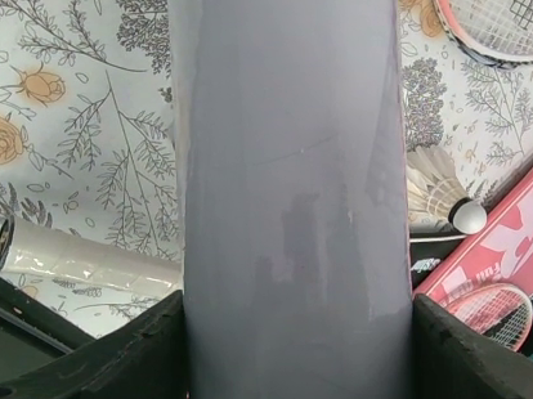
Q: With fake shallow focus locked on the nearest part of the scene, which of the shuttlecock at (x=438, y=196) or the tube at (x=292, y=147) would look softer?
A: the shuttlecock
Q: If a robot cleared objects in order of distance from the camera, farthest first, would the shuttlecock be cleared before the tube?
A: yes
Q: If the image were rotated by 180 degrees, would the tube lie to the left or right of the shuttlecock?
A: right
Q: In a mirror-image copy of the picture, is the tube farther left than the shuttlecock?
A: no
